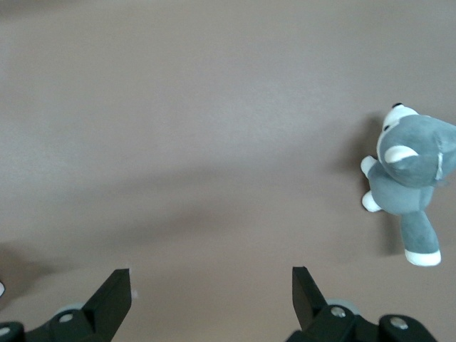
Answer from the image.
Along its own axes, the gripper should go toward the toy at (417, 144) by 28.6 centimeters to the right and 7.3 centimeters up.
Along the tool axis, the toy at (417, 144) sits beyond the tool tip by 24.1 centimeters.
